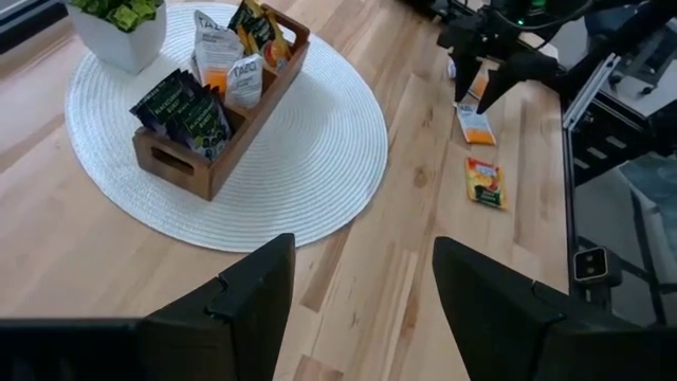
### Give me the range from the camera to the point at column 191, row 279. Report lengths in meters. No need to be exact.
0.32m

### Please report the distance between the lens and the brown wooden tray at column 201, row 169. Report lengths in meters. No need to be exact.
0.31m

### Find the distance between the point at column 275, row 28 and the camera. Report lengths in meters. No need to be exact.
0.43m

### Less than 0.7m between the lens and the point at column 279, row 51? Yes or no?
Yes

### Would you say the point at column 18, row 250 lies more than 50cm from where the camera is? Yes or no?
No

